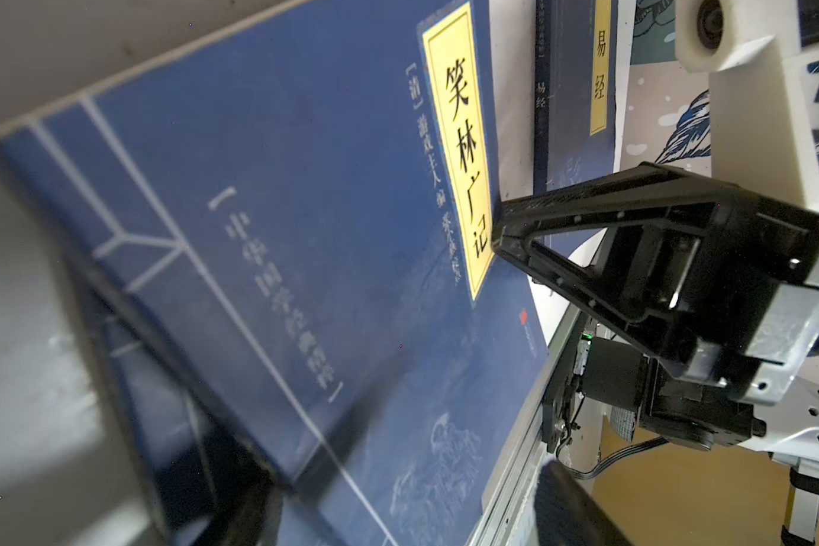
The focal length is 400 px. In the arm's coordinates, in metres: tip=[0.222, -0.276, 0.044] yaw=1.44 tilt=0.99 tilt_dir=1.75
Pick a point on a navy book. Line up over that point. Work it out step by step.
Navy book: at (263, 185)
Going straight down, the gripper lands at: (346, 453)
Gap right in the image ≈ -0.025 m
Gap up in the image ≈ 0.065 m
Image right, in the arm's axes = (cos(yaw), sin(yaw)) = (cos(1.44), sin(1.44)) = (0.130, 0.991)
Image up, in the arm's axes = (-sin(yaw), cos(yaw)) = (-0.991, 0.130)
Move = gap right · image right + gap up · image up = -0.025 · (0.130, 0.991) + 0.065 · (-0.991, 0.130) = (-0.068, -0.016) m
Goal = tip + move = (0.222, -0.276) + (-0.068, -0.016) = (0.154, -0.292) m
Distance to move = √((-0.068)² + (-0.016)²) = 0.070 m
Already lined up (within 0.02 m)? 0.070 ≥ 0.02, so no
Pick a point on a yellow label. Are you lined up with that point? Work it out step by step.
Yellow label: at (449, 40)
Going straight down, the gripper lands at: (346, 453)
Gap right in the image ≈ 0.038 m
Gap up in the image ≈ 0.101 m
Image right, in the arm's axes = (cos(yaw), sin(yaw)) = (cos(1.44), sin(1.44)) = (0.130, 0.991)
Image up, in the arm's axes = (-sin(yaw), cos(yaw)) = (-0.991, 0.130)
Move = gap right · image right + gap up · image up = 0.038 · (0.130, 0.991) + 0.101 · (-0.991, 0.130) = (-0.095, 0.051) m
Goal = tip + move = (0.222, -0.276) + (-0.095, 0.051) = (0.127, -0.225) m
Distance to move = √((-0.095)² + 0.051²) = 0.108 m
Lined up (within 0.02 m)? 0.108 ≥ 0.02, so no
